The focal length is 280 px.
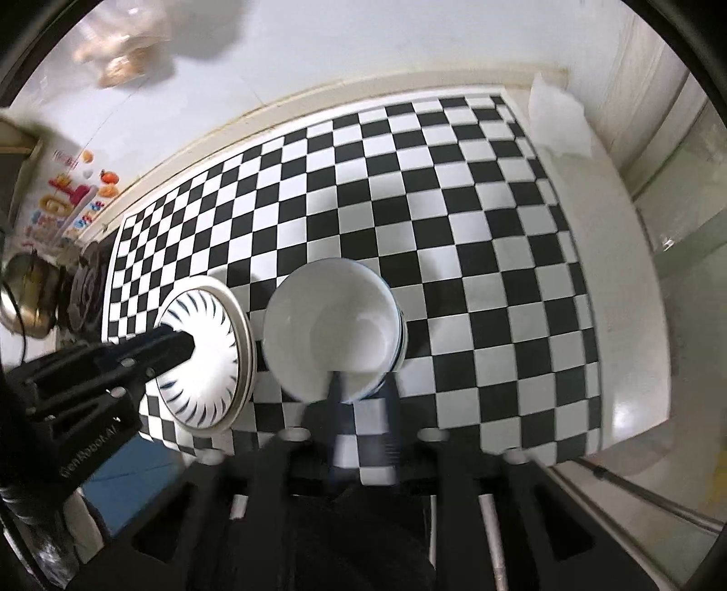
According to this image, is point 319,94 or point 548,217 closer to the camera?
point 548,217

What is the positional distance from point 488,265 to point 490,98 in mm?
305

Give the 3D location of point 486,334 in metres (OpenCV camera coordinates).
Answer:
(0.130, 0.026, 0.272)

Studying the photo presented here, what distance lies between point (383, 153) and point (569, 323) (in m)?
0.320

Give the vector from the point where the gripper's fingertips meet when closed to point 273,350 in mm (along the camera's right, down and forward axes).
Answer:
(-74, -3, 93)

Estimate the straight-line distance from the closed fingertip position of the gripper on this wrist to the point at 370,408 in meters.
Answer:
0.172

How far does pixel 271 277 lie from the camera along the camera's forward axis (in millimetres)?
350

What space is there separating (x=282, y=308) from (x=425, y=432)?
0.174 metres

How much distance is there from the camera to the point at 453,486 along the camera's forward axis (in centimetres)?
5.8

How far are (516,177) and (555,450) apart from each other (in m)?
0.332

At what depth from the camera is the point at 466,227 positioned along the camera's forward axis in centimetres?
29.8

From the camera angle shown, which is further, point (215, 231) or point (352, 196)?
point (215, 231)

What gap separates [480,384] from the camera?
0.865ft

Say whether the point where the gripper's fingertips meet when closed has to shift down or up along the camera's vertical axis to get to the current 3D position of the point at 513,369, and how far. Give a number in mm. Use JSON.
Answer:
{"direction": "down", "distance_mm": 26}

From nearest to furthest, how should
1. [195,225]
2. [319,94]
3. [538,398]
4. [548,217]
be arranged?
1. [538,398]
2. [548,217]
3. [319,94]
4. [195,225]

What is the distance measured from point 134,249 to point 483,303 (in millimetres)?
687

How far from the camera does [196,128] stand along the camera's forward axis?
38.8cm

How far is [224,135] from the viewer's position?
16.42 inches

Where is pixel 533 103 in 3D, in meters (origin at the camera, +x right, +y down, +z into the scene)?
(0.266, -0.319, 0.285)

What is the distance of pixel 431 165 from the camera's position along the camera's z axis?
0.325 meters

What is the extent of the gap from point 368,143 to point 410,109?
98mm

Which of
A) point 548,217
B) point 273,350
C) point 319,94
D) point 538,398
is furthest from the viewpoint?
point 319,94

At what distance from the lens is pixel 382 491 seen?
10.39 inches

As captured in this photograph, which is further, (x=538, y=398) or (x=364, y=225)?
(x=364, y=225)

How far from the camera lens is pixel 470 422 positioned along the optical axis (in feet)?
0.847

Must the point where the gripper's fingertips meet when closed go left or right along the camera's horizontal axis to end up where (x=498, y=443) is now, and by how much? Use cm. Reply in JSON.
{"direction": "right", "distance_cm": 14.1}

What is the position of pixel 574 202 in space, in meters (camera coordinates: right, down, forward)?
(0.275, -0.138, 0.267)
